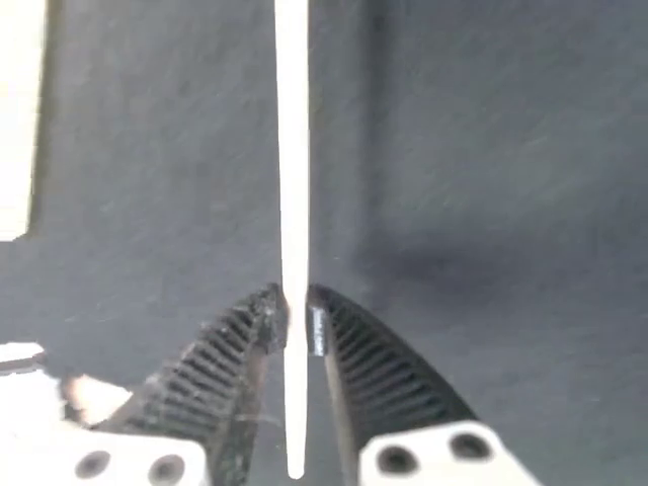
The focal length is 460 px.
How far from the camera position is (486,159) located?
0.128m

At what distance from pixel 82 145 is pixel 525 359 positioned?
16.4 centimetres

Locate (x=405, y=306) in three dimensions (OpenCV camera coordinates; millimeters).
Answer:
(30, 24, 158)

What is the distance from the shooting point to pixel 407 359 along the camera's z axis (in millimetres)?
100

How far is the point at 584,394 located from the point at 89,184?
0.187 metres

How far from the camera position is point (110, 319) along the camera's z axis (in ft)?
0.586

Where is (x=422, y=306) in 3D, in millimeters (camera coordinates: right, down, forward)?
(36, 24, 157)

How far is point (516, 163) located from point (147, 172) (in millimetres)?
109

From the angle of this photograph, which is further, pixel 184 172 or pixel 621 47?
pixel 184 172

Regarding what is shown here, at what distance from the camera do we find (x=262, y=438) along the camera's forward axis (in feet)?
0.671

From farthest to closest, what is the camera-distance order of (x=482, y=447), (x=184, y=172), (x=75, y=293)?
(x=75, y=293)
(x=184, y=172)
(x=482, y=447)

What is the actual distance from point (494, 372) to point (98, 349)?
0.507 feet

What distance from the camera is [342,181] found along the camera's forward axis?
0.449 feet

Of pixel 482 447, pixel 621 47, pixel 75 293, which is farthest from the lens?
pixel 75 293

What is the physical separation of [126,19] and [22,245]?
94 mm

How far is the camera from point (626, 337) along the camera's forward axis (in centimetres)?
15.3

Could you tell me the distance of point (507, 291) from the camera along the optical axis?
0.150 m

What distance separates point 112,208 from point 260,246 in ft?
0.164

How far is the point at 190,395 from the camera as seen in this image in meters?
0.092

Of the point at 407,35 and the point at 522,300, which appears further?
the point at 522,300

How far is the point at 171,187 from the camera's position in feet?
0.476

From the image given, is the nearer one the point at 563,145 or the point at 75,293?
the point at 563,145

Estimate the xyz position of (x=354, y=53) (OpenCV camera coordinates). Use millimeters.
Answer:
(9, -47, 118)
